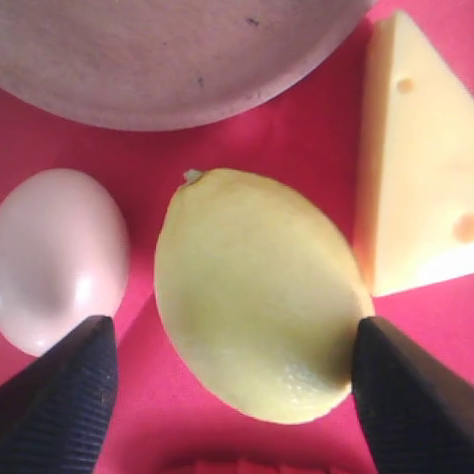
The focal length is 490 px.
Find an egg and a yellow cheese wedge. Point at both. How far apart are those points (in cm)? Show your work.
Egg: pixel (56, 243), depth ≈ 13.6 cm
Yellow cheese wedge: pixel (451, 208), depth ≈ 12.3 cm
Difference across the image ≈ 10.3 cm
Depth difference = 13.6 - 12.3 = 1.3 cm
Distance = √(difference across the image² + depth difference²) = √(10.3² + 1.3²) = 10.4 cm
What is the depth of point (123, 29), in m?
0.143
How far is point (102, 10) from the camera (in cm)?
14.2
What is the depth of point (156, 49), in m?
0.143
